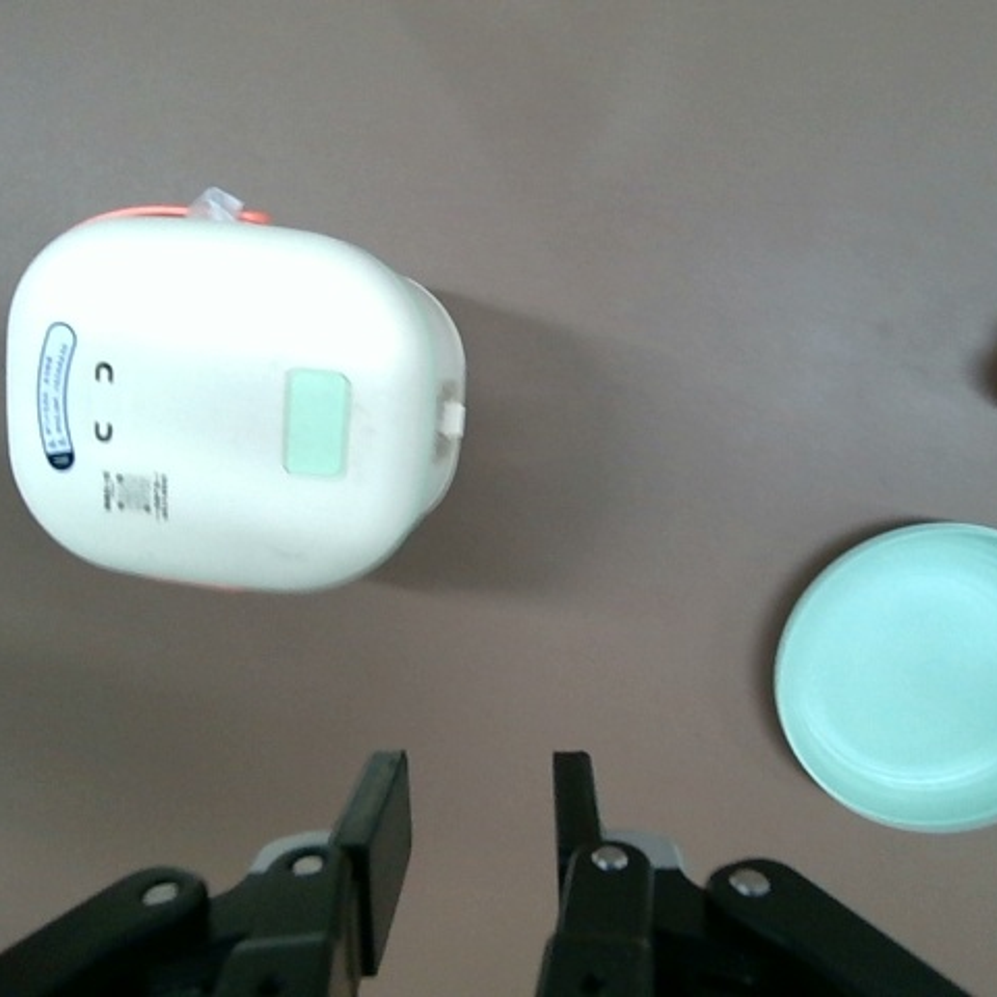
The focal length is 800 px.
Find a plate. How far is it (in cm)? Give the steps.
Pixel: (944, 671)
Endpoints: (942, 524), (942, 831)
Apparent size = 831 − 524 = 307 px
True size ≈ 20.1 cm
Depth = focal length × true size ÷ apparent size = 800 × 20.1 ÷ 307 = 52.4 cm
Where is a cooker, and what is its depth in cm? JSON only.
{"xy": [229, 406], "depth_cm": 33.6}
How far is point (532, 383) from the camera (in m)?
0.506
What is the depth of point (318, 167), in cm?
49.6
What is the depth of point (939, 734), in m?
0.515
